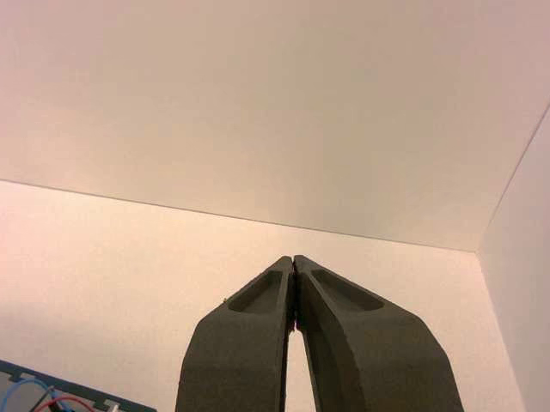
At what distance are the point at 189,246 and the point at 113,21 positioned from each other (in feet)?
1.21

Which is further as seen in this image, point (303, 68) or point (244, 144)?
point (244, 144)

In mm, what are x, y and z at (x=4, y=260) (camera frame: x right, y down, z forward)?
(-454, 92, 607)

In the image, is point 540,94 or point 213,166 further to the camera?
point 213,166

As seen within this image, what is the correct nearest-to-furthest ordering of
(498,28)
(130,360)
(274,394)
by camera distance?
(274,394), (498,28), (130,360)

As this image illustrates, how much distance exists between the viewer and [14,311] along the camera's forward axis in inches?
21.11

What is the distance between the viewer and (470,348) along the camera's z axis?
51.8 centimetres

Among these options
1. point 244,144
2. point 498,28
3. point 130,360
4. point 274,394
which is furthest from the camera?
point 244,144

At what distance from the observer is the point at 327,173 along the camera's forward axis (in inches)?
23.53

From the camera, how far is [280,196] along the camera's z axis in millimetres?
642

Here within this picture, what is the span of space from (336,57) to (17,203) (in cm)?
66.2

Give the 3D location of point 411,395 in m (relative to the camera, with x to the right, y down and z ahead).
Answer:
(0.026, 0.036, 0.069)

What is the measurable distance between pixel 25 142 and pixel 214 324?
774 millimetres

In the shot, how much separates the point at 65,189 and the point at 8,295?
0.830 ft

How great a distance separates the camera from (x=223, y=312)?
0.291 feet

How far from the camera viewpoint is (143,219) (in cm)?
69.3

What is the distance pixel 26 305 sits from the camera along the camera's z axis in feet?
1.78

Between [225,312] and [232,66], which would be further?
[232,66]

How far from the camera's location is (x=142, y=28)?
0.52m

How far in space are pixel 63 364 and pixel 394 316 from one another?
53.4 cm

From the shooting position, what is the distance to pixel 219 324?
82 mm

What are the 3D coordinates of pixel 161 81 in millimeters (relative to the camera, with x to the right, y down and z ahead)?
(-175, -192, 557)

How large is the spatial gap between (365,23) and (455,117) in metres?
0.18
